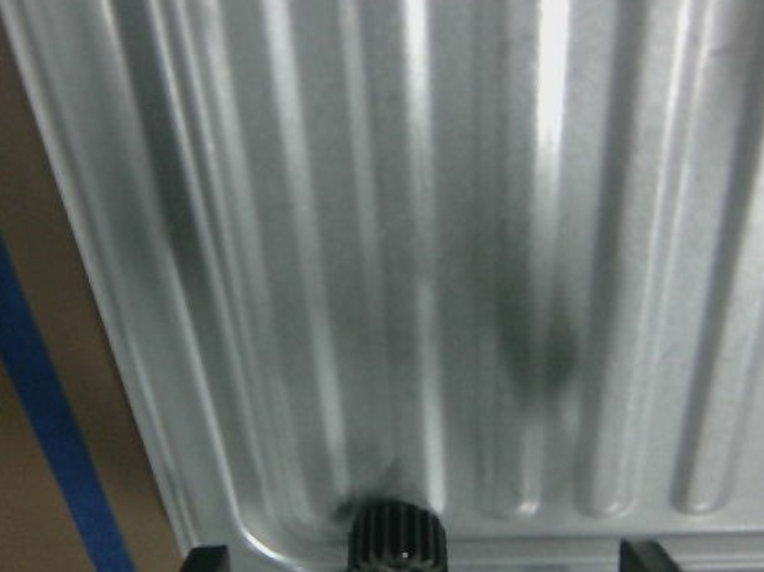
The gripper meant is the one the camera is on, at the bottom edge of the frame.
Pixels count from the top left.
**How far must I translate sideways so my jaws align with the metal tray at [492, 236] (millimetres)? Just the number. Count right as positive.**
10

